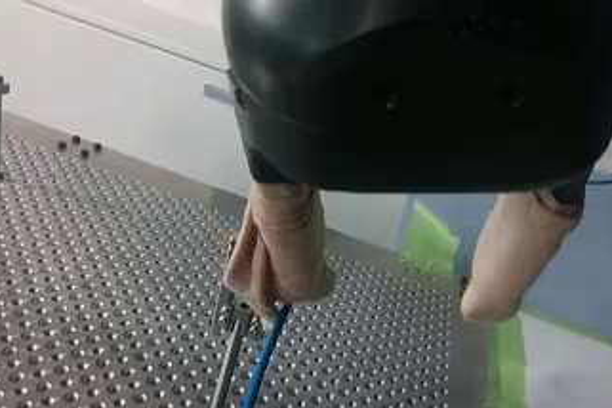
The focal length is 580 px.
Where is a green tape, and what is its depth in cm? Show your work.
Location: (429, 246)
Opposite edges: (406, 233), (458, 244)
Apparent size = sqrt((458 - 406)**2 + (244 - 233)**2) = 53 px
Actual size ~ 7.3 cm
Distance from the camera = focal length * actual size / apparent size = 580 * 7.3 / 53 = 79.9 cm
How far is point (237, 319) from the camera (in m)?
0.350
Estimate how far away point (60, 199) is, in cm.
62.1
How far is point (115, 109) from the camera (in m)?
1.184
